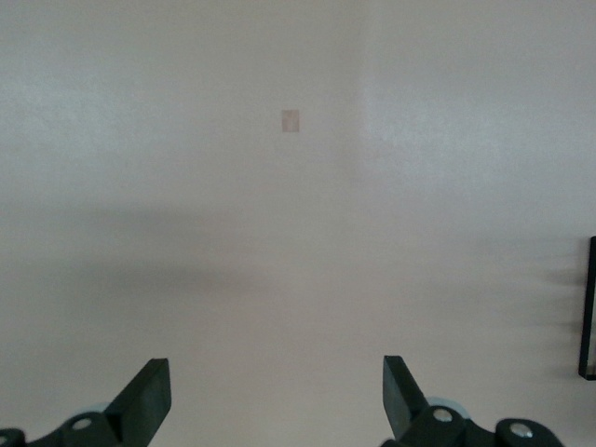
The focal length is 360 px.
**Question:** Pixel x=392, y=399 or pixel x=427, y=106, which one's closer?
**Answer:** pixel x=392, y=399

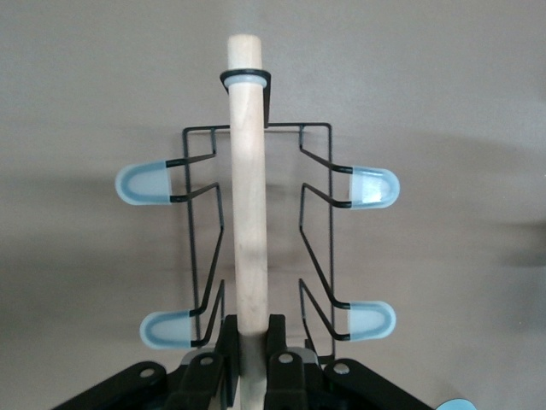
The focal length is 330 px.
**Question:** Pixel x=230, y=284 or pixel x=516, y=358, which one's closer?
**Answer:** pixel x=230, y=284

